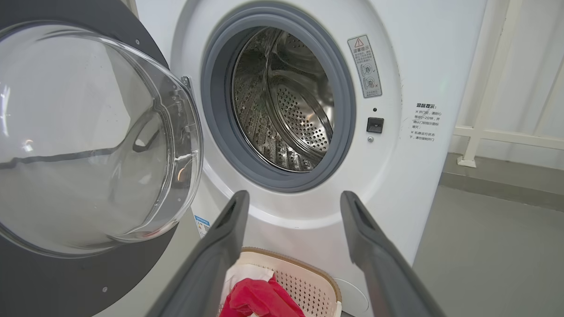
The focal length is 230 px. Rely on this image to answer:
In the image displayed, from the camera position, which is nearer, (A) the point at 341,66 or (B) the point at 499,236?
(A) the point at 341,66

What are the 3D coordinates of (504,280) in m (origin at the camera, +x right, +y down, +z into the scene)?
(0.644, 0.350, 0.596)

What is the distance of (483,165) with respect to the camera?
42.63 inches

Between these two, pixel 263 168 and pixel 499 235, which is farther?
pixel 499 235

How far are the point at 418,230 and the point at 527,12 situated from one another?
1.208 metres

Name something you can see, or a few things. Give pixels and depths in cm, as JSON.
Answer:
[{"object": "basket", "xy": [316, 278], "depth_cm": 50.3}, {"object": "drum", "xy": [287, 100], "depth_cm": 87.2}]

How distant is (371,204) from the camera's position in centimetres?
38.2

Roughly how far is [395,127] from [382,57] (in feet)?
0.322

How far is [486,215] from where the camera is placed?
2.845ft

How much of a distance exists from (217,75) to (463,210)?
104.4cm

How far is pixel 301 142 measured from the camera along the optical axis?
35.28 inches

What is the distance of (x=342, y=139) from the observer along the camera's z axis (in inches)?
15.46

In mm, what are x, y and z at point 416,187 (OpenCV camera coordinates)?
(201, 44, 337)

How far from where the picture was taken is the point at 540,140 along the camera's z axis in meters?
0.922

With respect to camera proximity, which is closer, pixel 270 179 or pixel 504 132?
pixel 270 179

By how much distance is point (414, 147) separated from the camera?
0.321m

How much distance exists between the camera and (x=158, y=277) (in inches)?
26.91

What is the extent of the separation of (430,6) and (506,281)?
0.783 meters
